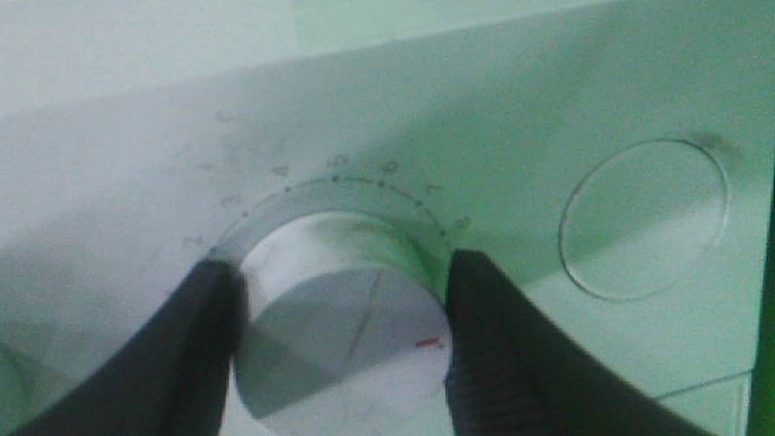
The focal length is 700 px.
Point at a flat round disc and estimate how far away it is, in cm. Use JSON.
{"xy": [643, 218], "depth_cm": 13.3}
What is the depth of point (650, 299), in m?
0.140
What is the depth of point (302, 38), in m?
0.121
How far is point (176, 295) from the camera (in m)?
0.101
